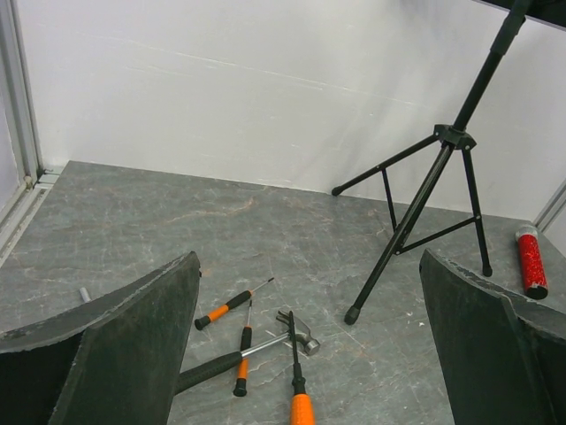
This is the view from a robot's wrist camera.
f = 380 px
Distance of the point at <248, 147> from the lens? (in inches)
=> 30.3 inches
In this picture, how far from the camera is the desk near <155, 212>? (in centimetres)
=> 67.6 centimetres
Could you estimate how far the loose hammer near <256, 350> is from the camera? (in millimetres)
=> 486 millimetres
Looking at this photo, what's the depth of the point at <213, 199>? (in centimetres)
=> 74.0 centimetres
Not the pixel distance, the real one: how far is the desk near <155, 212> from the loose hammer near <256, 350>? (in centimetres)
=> 31.6 centimetres
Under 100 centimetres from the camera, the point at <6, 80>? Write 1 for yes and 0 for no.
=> 1
